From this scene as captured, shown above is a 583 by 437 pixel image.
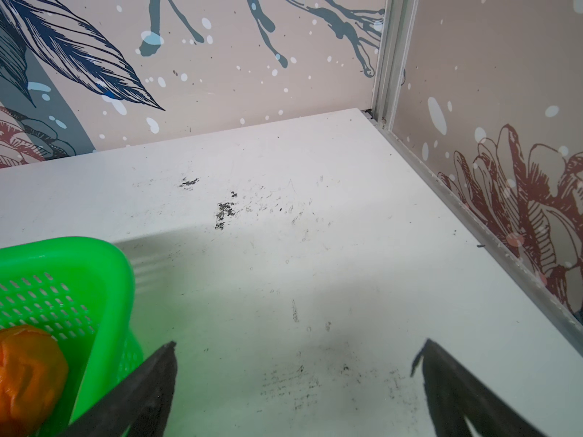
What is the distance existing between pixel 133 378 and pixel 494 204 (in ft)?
1.33

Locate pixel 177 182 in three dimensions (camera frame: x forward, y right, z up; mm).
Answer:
(384, -174, 53)

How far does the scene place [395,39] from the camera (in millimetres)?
423

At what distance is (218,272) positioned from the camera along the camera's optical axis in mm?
272

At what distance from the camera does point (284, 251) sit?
284 mm

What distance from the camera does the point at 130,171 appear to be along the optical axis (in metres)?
0.41

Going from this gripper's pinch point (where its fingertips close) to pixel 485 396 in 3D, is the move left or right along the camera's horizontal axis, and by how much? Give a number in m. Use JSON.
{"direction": "right", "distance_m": 0.051}

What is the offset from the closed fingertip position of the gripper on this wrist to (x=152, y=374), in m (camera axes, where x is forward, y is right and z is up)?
(-0.014, -0.047, 0.002)

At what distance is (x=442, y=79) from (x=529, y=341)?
0.33 meters

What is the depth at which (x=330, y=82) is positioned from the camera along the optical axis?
1.578 ft

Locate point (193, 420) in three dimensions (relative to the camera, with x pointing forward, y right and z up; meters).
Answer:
(0.188, -0.073, -0.142)

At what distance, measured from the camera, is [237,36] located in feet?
1.34

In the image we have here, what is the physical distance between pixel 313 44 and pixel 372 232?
0.34m

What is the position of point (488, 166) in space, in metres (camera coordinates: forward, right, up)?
(0.312, 0.261, 0.064)

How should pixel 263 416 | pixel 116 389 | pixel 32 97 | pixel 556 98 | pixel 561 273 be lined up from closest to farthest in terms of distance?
1. pixel 116 389
2. pixel 263 416
3. pixel 556 98
4. pixel 561 273
5. pixel 32 97

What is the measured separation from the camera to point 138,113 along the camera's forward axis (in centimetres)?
45.1

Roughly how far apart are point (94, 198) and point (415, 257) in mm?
444

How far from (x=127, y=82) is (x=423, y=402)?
563 mm

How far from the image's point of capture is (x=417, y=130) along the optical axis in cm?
44.1

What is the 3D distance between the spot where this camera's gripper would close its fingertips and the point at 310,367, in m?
0.13

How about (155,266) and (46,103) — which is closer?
(155,266)

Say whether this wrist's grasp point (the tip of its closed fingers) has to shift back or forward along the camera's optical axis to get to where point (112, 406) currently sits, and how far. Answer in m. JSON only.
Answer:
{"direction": "back", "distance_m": 0.028}

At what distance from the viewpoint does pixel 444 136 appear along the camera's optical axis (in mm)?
377

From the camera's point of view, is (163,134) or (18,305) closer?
(18,305)

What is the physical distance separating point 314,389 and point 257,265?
0.409ft

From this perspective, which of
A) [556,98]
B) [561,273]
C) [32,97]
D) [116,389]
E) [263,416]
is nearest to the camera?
[116,389]

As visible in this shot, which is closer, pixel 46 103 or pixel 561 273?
pixel 561 273
